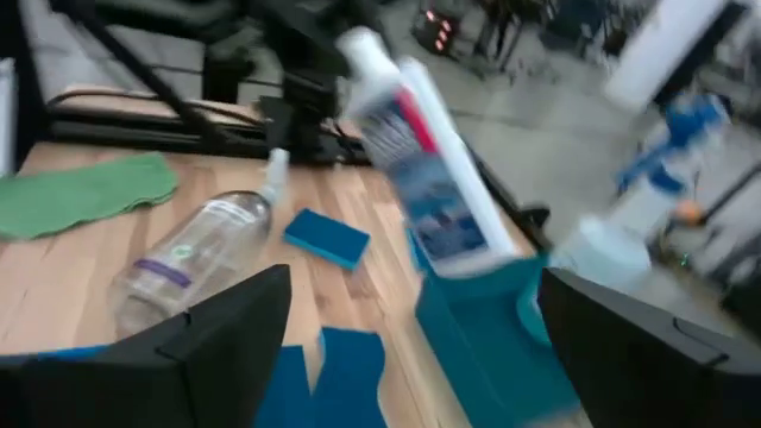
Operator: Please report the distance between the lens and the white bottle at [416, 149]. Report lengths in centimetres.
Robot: 25.7 cm or so.
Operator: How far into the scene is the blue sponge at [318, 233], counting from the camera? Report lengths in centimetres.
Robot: 52.3 cm.
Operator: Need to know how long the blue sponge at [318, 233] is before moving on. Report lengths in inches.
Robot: My estimate is 4.1 in.
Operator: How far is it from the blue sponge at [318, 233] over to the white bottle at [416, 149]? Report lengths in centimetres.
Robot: Approximately 29.6 cm.
